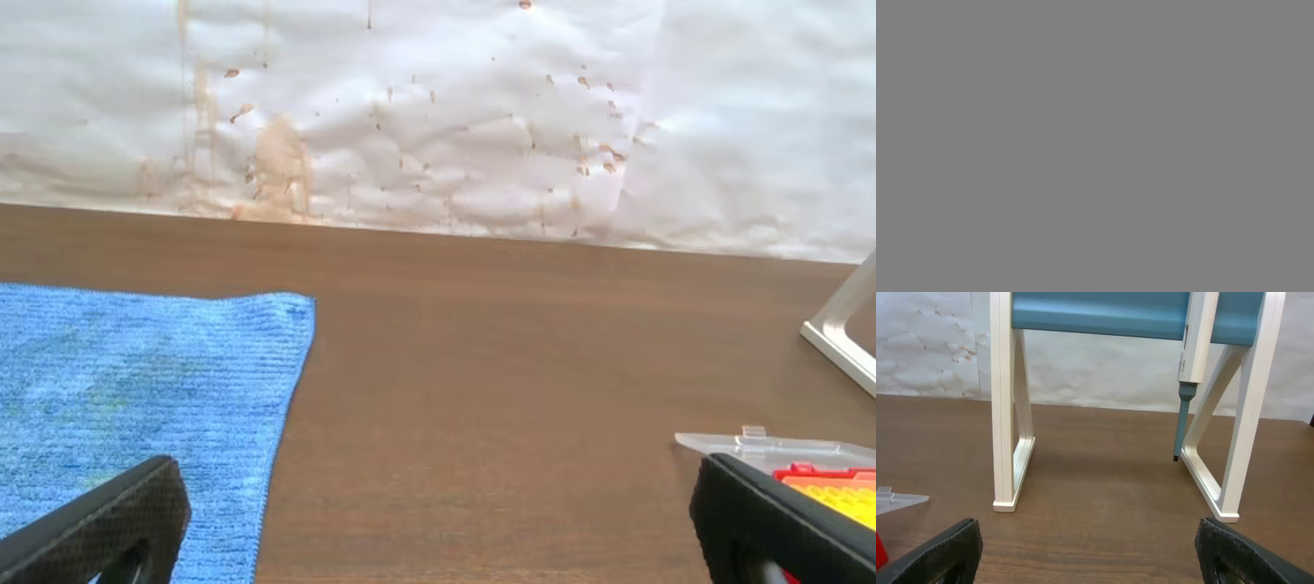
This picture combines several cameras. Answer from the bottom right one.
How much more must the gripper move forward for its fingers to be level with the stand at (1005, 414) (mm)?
199 millimetres
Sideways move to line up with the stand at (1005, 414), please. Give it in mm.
left 97 millimetres
